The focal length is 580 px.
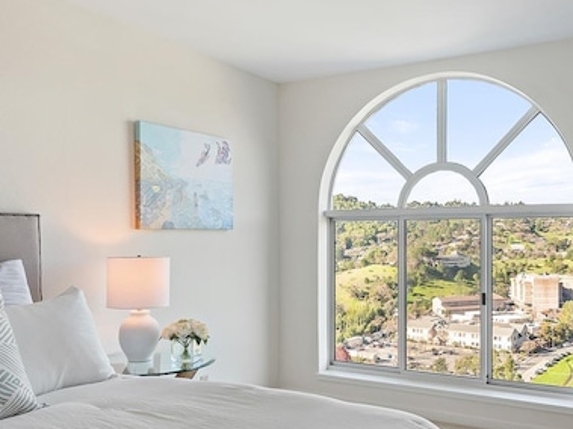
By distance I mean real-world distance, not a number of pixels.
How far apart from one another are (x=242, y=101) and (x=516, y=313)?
2.47 m

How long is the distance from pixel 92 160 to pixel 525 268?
2785 millimetres

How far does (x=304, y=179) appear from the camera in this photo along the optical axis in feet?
15.1

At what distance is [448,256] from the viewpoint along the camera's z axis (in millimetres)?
4135

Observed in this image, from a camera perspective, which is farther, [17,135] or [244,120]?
[244,120]

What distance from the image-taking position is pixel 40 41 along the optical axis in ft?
10.1

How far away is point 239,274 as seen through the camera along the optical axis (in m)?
4.28

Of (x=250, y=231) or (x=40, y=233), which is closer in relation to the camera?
(x=40, y=233)

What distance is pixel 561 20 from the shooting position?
319cm

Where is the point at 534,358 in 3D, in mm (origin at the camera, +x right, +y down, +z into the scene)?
(1664, 970, 3763)

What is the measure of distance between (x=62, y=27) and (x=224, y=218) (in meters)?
1.55

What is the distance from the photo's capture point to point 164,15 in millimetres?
3357

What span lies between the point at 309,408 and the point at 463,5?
2274 mm

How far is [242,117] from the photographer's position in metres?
4.36

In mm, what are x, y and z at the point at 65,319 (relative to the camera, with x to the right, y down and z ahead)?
(-873, 420, 2420)

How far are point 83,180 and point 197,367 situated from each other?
3.88ft

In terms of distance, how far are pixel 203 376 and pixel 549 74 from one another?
2839 millimetres

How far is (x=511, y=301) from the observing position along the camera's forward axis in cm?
386

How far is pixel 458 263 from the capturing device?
4089mm

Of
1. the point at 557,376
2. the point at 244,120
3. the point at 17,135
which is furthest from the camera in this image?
the point at 244,120

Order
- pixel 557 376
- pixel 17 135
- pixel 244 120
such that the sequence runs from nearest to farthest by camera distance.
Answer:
pixel 17 135, pixel 557 376, pixel 244 120

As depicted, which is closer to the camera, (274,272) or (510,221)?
(510,221)

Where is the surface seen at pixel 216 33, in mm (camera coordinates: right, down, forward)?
(-414, -1098, 3625)
